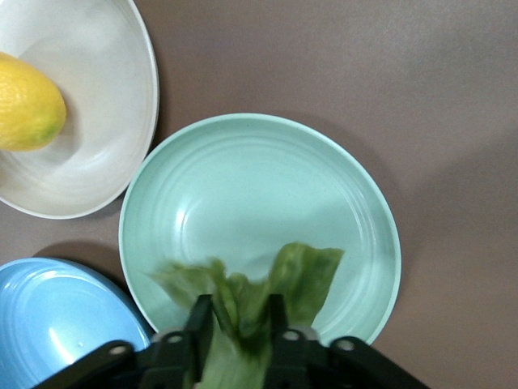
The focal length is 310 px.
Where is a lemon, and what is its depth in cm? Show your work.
Position in the image: (33, 111)
Edge pixels: (33, 66), (33, 149)
Size in pixels = 149 − 66 = 83 px
Real size ≈ 5.9 cm
Distance = focal length × real size / size in pixels = 310 × 5.9 / 83 = 22.0 cm
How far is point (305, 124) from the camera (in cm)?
21.3
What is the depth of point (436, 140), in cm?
19.6
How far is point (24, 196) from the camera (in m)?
0.264
